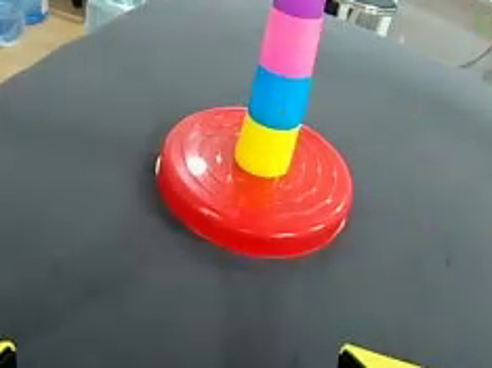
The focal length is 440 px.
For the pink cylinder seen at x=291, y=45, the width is 4 cm.
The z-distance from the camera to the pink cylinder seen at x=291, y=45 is 30 cm.
